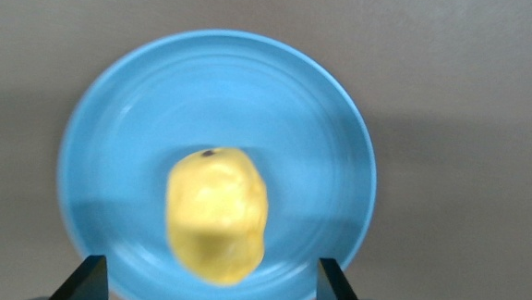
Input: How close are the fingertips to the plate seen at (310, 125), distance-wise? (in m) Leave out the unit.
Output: 0.114
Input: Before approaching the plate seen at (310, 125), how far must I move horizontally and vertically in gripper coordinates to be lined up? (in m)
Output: right by 0.059, then up by 0.058
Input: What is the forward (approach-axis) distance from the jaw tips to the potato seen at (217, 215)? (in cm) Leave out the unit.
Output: 3.6
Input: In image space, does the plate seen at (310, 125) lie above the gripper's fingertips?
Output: yes
